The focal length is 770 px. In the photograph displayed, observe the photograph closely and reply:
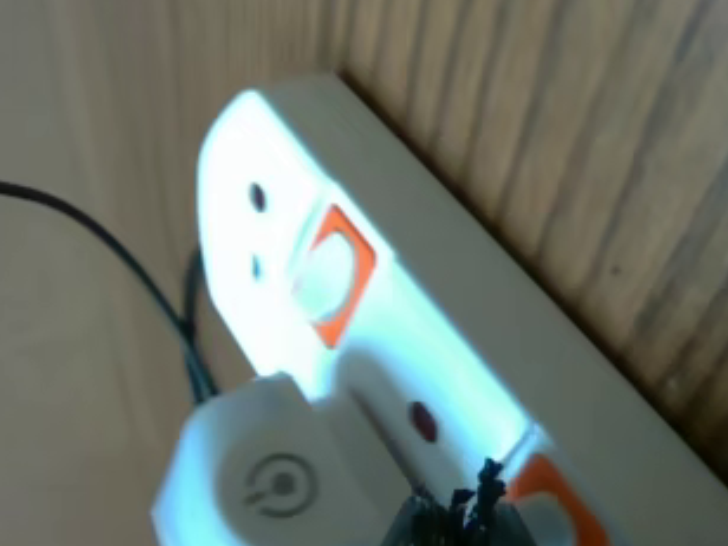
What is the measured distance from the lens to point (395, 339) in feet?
0.39

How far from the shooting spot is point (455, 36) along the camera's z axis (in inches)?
4.63

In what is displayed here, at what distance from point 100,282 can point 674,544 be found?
0.48 m

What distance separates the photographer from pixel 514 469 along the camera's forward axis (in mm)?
102

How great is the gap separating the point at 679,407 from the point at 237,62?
141 millimetres

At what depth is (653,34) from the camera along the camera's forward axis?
85 millimetres

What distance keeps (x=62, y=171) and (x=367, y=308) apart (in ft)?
1.29

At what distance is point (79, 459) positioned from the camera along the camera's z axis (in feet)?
2.27

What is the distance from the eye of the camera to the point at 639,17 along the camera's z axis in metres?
0.09

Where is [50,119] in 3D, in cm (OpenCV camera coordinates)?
(-16.7, -8.4, 44.3)

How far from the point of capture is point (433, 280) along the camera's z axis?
4.57 inches

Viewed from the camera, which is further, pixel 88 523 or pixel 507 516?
pixel 88 523

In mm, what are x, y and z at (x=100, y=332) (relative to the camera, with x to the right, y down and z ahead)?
(-186, 42, 587)

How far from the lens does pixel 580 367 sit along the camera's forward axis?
10.7 centimetres

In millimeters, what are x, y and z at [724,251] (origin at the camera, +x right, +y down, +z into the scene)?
(43, -2, 86)

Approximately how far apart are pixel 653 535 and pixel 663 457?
0.01 metres

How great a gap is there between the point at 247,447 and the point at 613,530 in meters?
0.05

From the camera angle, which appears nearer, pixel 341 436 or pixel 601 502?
pixel 601 502

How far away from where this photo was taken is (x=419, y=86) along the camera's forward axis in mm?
131

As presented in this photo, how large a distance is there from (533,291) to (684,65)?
0.04 metres

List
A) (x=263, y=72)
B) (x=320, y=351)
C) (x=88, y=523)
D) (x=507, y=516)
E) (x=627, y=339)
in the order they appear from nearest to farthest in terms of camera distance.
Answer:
(x=507, y=516) < (x=627, y=339) < (x=320, y=351) < (x=263, y=72) < (x=88, y=523)

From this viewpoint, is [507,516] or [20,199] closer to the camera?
[507,516]

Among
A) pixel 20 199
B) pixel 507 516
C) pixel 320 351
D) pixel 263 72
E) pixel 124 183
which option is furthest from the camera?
pixel 20 199
